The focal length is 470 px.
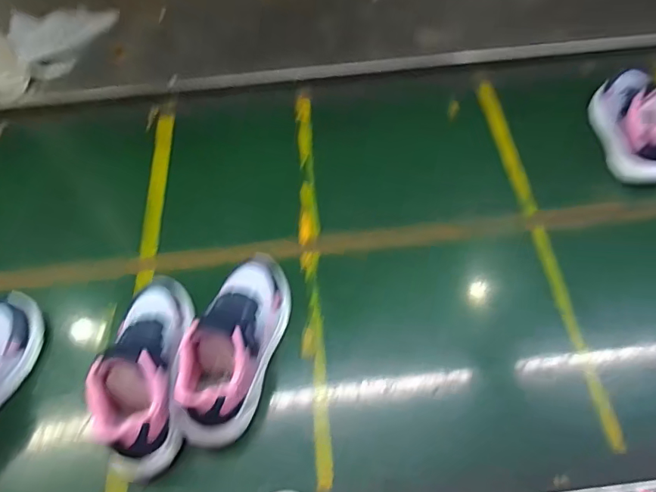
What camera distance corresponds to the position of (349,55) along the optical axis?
1.006m

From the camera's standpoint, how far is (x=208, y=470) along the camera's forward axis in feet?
1.797

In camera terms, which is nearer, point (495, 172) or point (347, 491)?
point (347, 491)

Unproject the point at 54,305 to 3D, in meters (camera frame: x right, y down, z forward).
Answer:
(-0.378, 0.084, 0.673)

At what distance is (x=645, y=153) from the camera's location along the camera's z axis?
2.330ft

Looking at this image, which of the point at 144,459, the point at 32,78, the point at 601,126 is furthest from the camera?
the point at 32,78

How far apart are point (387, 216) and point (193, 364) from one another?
37.9cm

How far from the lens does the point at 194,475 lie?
545 millimetres

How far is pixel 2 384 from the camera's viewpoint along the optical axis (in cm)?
60.3

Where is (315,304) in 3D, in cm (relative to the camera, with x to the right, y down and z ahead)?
(-1.6, 8.4, 66.5)

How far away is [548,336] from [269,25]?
2.520 ft

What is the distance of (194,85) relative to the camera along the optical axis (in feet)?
3.019

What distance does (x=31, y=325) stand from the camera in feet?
2.115

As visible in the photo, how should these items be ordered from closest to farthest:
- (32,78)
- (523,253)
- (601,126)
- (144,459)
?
1. (144,459)
2. (523,253)
3. (601,126)
4. (32,78)

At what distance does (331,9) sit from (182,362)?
758 millimetres

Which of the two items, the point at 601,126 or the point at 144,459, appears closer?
the point at 144,459

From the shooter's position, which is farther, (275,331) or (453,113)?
(453,113)

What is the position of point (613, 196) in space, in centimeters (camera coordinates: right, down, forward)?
(48.2, -8.3, 77.1)

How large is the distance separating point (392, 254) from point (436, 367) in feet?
0.648

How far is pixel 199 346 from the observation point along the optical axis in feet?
1.788

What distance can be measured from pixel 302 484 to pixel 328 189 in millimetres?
433

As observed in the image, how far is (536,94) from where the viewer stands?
0.864 m

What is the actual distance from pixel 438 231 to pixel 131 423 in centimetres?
51.2
